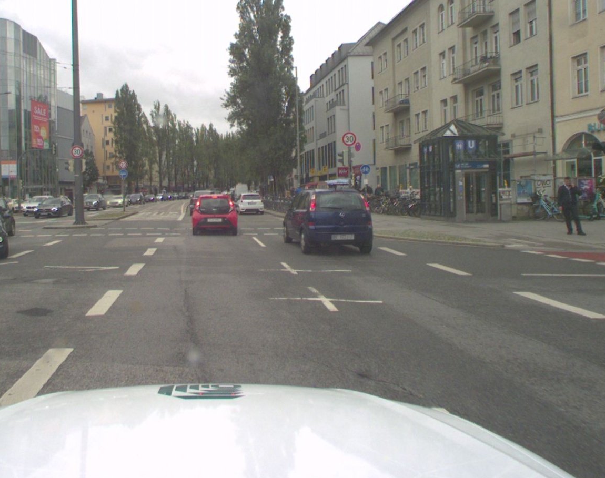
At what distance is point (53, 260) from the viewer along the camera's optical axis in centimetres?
1103

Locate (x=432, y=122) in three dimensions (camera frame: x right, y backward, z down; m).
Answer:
(10.76, -47.41, -10.17)

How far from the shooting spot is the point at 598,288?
8793 millimetres

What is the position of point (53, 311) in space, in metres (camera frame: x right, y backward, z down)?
(-3.29, -6.32, 0.97)

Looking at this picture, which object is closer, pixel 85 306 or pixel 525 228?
pixel 85 306

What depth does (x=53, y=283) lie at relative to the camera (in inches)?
324

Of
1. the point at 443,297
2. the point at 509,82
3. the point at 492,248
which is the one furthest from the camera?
the point at 509,82

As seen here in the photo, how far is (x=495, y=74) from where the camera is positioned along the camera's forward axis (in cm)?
3842

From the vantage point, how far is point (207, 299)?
7.22 metres

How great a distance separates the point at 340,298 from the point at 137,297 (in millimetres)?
2889

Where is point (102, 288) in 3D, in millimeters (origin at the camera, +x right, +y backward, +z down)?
(-3199, -7742, 795)

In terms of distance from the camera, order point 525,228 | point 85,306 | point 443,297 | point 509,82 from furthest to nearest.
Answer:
point 509,82 → point 525,228 → point 443,297 → point 85,306

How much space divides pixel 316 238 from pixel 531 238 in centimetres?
725

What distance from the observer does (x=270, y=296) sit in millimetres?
7551

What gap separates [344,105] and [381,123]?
1193cm

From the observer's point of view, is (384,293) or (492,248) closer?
(384,293)

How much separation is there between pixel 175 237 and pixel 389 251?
271 inches

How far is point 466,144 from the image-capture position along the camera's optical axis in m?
22.3

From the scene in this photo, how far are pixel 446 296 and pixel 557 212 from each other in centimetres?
1555

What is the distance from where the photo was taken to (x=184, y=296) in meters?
7.40

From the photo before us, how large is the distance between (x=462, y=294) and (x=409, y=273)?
5.93ft

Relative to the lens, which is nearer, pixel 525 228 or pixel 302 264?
pixel 302 264

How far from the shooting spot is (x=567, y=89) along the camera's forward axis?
31453 millimetres
